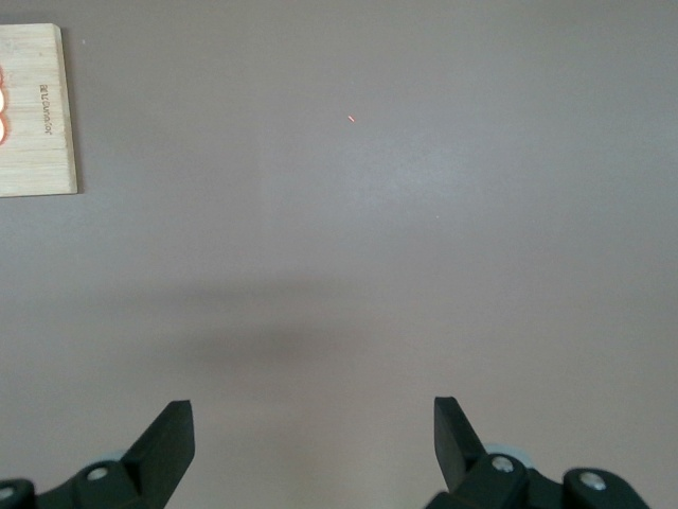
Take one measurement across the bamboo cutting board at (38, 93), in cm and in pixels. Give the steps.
True size ≈ 23.7 cm
Edges: (38, 24), (38, 194)
Size in pixels = 194 - 24 = 170 px
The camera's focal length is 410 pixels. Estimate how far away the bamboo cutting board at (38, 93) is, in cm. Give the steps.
Distance from the camera = focal length × true size / size in pixels = 410 × 23.7 / 170 = 57.2 cm
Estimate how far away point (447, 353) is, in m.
0.640
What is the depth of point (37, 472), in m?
0.656
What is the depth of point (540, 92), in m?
0.604
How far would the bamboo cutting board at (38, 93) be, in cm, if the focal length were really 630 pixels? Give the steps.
Distance from the camera = focal length × true size / size in pixels = 630 × 23.7 / 170 = 87.8 cm
